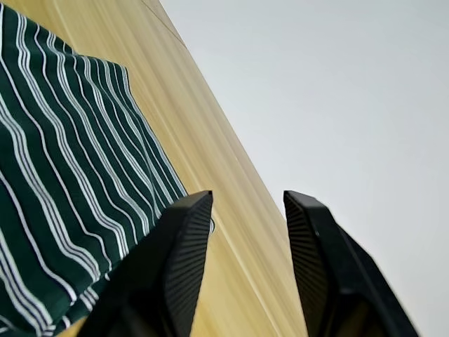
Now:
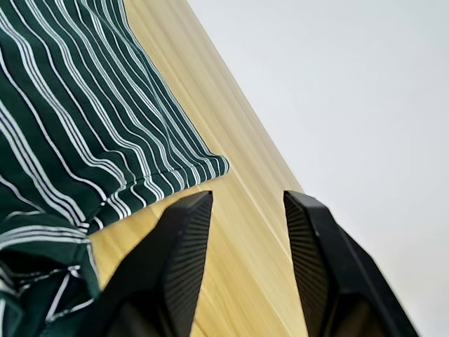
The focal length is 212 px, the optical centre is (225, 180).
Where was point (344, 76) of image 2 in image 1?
[331, 134]
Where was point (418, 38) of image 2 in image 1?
[400, 104]
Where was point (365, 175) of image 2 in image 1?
[354, 228]
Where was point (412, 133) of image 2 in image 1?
[398, 190]
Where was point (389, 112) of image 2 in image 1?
[374, 169]
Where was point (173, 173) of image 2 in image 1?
hidden
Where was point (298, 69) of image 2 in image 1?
[289, 124]
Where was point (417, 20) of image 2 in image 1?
[398, 88]
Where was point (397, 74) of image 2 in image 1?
[381, 135]
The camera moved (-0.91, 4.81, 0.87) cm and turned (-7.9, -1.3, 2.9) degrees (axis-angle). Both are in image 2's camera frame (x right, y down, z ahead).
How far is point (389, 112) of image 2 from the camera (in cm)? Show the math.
Same point in image 1: (374, 169)
Lens distortion: small
With the camera's turn undone = (374, 169) rotated by (7.9, 1.3, -2.9) degrees = (383, 131)
Disparity in y = 131 − 112 = 19 px
Pixels from centre = 131 − 180 = -49 px
Depth = (focal length × move down − pixels from centre × move ahead) / disparity = (212 × 4.81 − (-49) × 0.87) / 19 = (1019.72 − (-42.63)) / 19 = 1062.35 / 19 = 55.9 cm
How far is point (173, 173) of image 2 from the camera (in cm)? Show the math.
Same point in image 1: hidden, so can't triangulate
Estimated depth ≈ 24.1 cm
